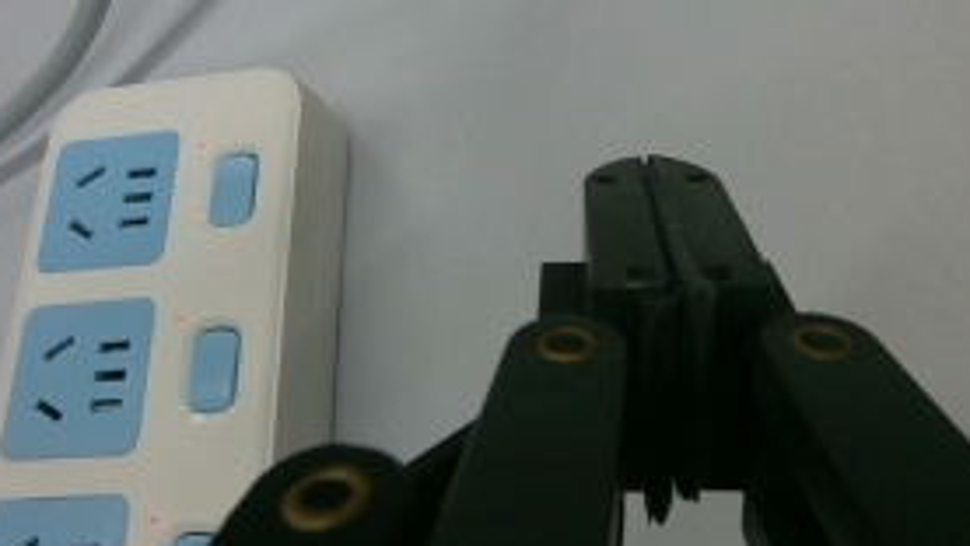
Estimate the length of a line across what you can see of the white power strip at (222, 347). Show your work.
True span ≈ 7.6 cm
Edge pixels: (16, 309), (333, 369)
Span in pixels = √((333 − 16)² + (369 − 309)²) = 323 px
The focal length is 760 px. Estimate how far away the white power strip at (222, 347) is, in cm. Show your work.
Distance = focal length × true span / span in pixels = 760 × 7.6 / 323 = 17.9 cm
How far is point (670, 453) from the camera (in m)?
0.081
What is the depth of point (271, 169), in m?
0.181
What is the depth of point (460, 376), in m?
0.186
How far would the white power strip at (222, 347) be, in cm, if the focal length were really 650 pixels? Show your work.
Distance = focal length × true span / span in pixels = 650 × 7.6 / 323 = 15.3 cm
